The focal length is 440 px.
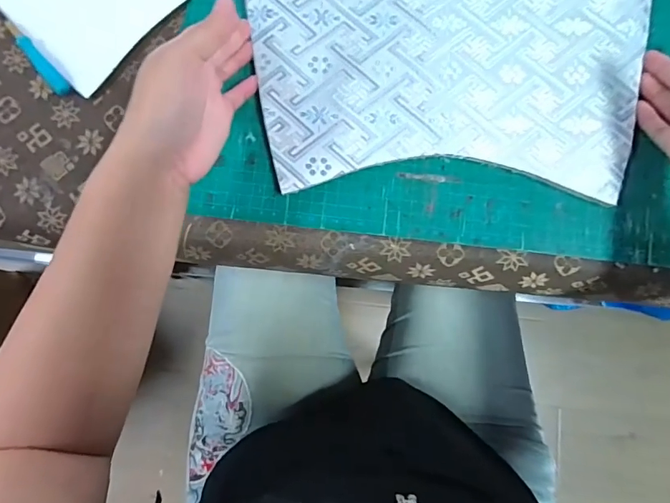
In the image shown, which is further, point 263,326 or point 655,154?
point 263,326

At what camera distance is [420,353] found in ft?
1.653

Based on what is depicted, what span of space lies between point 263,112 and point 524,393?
40.2cm

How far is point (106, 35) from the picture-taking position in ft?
1.248

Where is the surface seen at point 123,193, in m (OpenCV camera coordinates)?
(-0.125, -0.034, 0.252)

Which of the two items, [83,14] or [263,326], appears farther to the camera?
[263,326]

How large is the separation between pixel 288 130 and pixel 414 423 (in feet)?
0.884

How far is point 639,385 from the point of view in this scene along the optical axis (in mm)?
1054

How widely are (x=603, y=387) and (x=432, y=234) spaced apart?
1.036 metres

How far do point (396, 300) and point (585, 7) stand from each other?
342mm

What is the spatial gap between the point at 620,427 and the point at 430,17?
112.4 centimetres

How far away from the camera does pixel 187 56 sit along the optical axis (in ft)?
0.842

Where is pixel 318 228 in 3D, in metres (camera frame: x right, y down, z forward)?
(-0.015, -0.018, 0.355)

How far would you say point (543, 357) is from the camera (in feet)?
4.226

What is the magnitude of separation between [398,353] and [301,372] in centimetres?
11.7

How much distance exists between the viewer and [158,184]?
26.3 centimetres

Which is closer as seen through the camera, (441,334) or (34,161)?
(34,161)

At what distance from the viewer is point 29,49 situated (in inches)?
14.18

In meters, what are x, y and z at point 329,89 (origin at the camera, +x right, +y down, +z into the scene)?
(-0.005, -0.132, 0.359)

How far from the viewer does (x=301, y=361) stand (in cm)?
49.5

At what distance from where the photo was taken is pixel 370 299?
968 mm
